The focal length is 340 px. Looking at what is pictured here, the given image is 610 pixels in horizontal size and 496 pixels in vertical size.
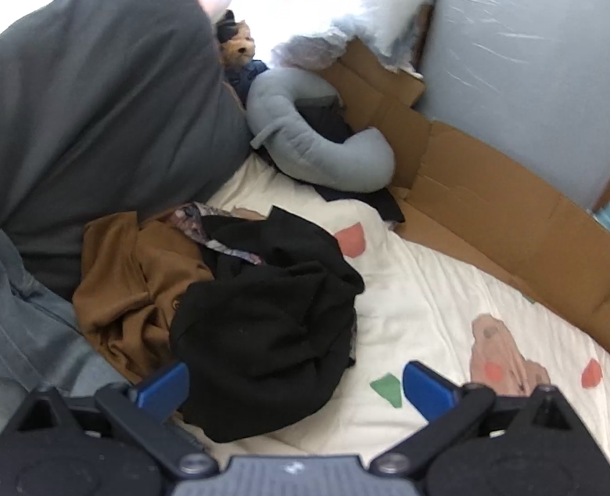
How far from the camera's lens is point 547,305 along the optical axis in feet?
1.93

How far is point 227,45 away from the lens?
519 millimetres

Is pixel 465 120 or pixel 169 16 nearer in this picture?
pixel 169 16

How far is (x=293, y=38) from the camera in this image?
21.96 inches

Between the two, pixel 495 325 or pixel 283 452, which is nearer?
pixel 283 452

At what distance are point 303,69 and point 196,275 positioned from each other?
0.49 metres

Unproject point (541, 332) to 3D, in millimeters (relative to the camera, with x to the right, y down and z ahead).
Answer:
(462, 147, 517)

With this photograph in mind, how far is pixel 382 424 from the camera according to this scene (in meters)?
0.39

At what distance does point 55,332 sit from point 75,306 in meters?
0.05

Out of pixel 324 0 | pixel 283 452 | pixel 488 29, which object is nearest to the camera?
pixel 283 452

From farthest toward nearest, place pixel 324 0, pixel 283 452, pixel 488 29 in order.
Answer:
pixel 324 0 > pixel 488 29 > pixel 283 452

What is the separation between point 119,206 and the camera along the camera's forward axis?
42.7 cm

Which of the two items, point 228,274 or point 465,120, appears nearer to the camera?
point 228,274

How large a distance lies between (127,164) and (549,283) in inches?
31.71

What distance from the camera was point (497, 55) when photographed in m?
0.47

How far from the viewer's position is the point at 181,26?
1.260 feet

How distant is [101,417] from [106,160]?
1.327 ft

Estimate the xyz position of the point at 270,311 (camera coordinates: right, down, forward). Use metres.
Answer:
(-0.035, 0.065, 0.339)

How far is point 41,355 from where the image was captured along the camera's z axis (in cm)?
26.2

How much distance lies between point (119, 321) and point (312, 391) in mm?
237

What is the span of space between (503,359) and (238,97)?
0.64m

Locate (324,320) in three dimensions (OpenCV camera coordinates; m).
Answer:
(0.024, 0.086, 0.391)

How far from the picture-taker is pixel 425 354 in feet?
1.52
